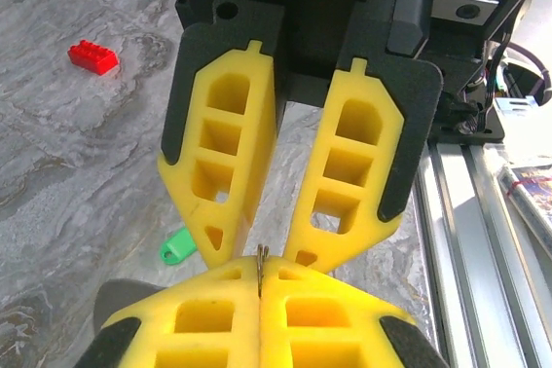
> Is the x-value of the green-tagged key seen at [179, 246] larger than that of the red block seen at [88, 55] in the image?
Yes
> Placing cropped thumbnails of the green-tagged key seen at [179, 246] and the red block seen at [88, 55] side by side in their original left-to-right order, which would be at the left end, the green-tagged key seen at [179, 246] or the red block seen at [88, 55]?
The red block
